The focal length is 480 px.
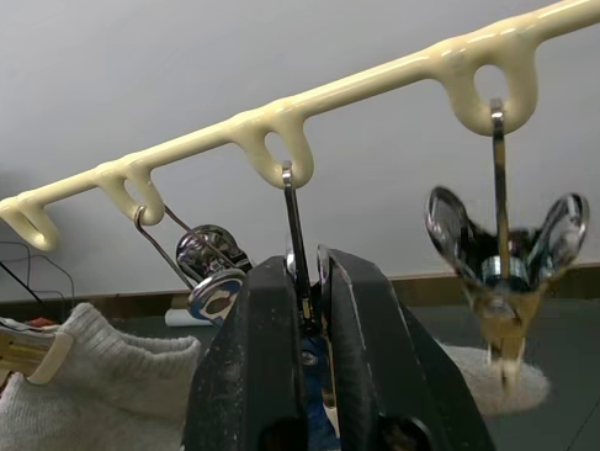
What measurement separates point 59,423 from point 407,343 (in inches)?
4.99

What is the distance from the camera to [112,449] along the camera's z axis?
163 millimetres

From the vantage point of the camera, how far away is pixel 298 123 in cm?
11.0

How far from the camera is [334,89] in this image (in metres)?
0.108

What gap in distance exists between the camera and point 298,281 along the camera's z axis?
98 millimetres

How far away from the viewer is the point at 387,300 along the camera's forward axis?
0.079m

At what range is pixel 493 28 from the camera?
95mm

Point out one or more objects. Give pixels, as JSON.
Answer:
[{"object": "metal clip", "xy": [297, 244]}]

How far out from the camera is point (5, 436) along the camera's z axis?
141 mm

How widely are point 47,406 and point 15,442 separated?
0.54 inches

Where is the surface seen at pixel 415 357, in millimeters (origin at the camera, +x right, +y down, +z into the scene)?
(16, 19, 70)

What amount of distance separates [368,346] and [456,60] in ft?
0.198

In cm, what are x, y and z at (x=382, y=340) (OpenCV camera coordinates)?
(1.2, 1.7, 7.1)

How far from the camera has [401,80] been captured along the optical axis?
0.104 metres
